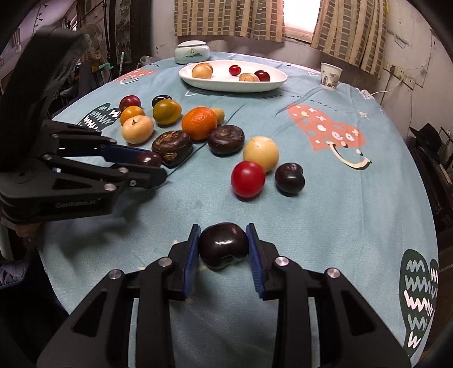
Operator: Suppose a sound pulse were emitted from the camera. Which would it hit sooner, the dark fruit at 222,243 or the small yellow fruit at 220,114?
Robot: The dark fruit.
Operator: To make the red tomato at 247,175 as far from the camera as the small yellow fruit at 220,114, which way would the red tomato at 247,175 need to move, toward the camera or away from the camera?
Robot: Away from the camera.
Operator: First claim: the tan round fruit at 262,150 is closer to the camera than the dark fruit at 222,243. Second claim: the dark fruit at 222,243 is closer to the camera than the tan round fruit at 262,150. Which should be rejected, the second claim or the first claim?
Robot: The first claim.
